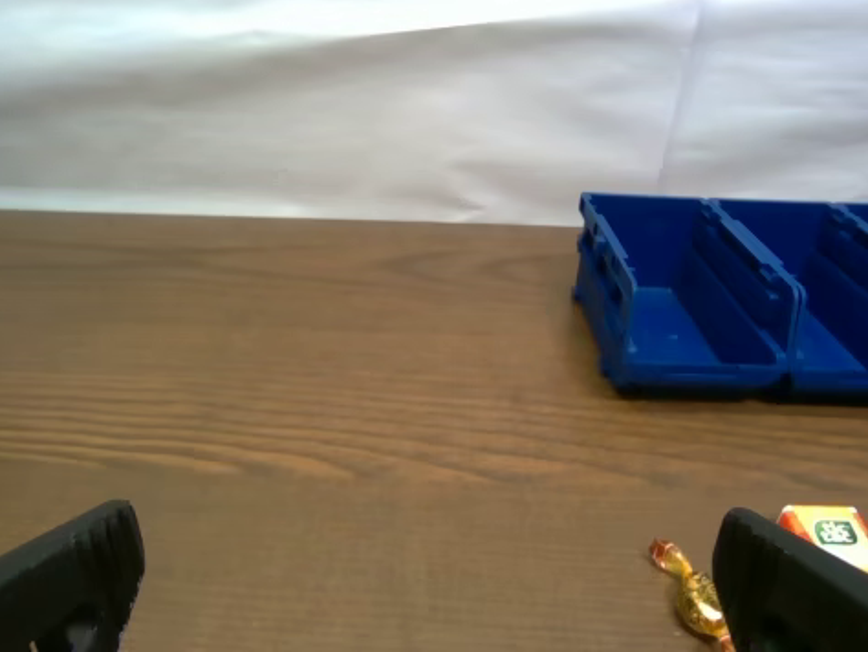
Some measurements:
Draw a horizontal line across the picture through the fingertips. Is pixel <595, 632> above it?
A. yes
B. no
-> B
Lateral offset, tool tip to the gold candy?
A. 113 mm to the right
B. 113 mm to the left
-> A
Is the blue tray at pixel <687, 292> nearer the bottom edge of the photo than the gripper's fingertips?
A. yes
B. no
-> B
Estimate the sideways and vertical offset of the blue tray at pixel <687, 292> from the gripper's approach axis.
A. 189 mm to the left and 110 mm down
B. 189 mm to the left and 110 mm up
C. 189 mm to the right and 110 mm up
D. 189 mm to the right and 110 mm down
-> D
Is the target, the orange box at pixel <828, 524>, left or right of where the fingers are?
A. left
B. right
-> B
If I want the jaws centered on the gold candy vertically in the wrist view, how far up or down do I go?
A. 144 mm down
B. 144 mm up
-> A
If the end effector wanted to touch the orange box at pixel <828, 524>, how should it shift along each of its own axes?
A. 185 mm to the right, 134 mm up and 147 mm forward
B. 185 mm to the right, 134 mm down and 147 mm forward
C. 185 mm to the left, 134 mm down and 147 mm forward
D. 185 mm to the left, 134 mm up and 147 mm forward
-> B
